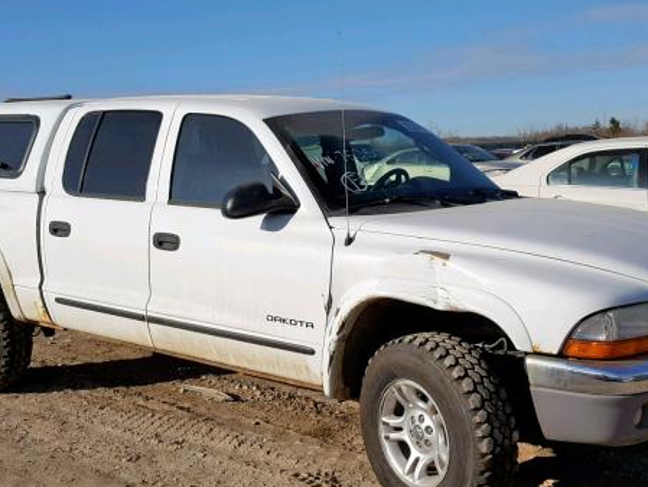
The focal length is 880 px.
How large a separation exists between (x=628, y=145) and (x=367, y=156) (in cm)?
517

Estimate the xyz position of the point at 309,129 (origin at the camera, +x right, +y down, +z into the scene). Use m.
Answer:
(-0.08, -0.61, 4.80)

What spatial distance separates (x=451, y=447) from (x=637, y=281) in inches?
40.3

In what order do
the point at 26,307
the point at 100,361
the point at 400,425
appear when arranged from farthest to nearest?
1. the point at 100,361
2. the point at 26,307
3. the point at 400,425

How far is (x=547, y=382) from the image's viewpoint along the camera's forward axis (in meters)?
3.53

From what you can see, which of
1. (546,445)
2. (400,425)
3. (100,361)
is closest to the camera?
(400,425)

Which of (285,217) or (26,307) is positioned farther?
(26,307)

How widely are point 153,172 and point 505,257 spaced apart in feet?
7.36

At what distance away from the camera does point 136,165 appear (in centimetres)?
520

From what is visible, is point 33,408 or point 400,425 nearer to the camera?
point 400,425

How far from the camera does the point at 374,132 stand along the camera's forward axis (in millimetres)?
5066

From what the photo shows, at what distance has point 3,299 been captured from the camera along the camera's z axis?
6.03 meters

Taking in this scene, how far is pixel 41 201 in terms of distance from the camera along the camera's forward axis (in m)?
5.62

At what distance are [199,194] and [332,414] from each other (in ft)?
5.42

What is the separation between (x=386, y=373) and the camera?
3.96 metres

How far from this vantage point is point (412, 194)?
4.69m

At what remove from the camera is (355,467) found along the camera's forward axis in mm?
4612

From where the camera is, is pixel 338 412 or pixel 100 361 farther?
pixel 100 361

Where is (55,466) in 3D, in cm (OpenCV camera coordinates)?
(-147, 122, 479)

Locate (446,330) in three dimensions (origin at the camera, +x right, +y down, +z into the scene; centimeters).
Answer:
(59, 42, 424)

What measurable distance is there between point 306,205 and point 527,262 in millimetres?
1189

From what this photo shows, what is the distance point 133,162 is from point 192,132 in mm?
457

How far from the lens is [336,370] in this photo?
13.8ft
